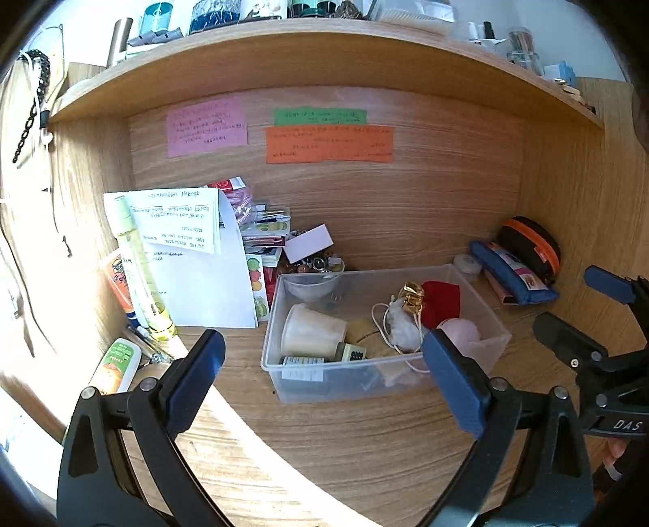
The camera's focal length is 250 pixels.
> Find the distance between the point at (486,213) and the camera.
0.469 meters
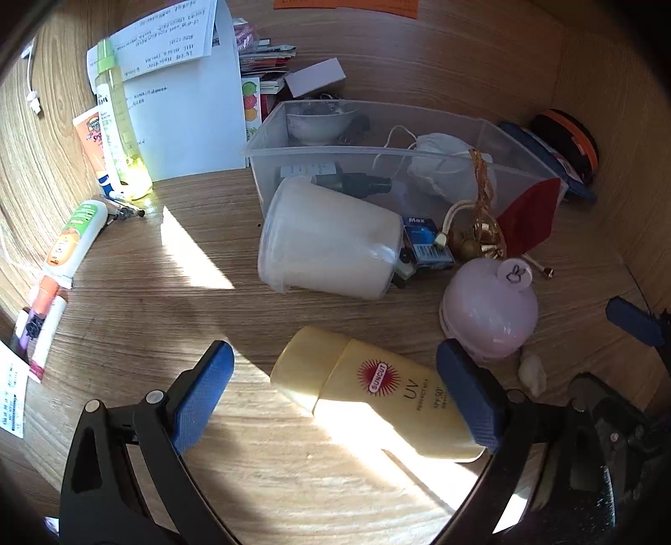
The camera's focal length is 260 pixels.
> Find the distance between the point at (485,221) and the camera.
0.162 meters
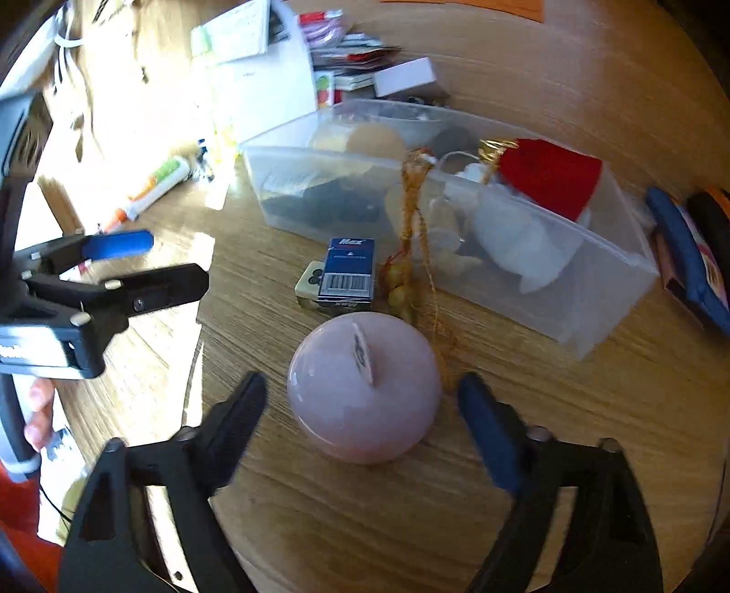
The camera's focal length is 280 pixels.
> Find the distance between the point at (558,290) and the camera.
0.114 meters
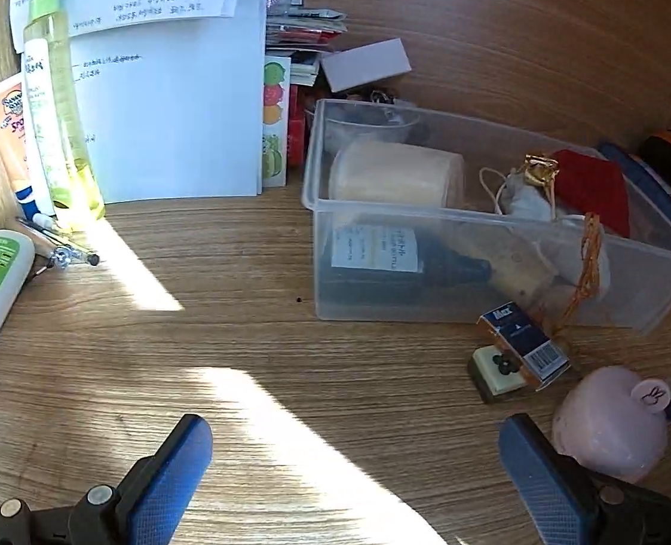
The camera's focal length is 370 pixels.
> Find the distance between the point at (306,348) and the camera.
0.179 meters
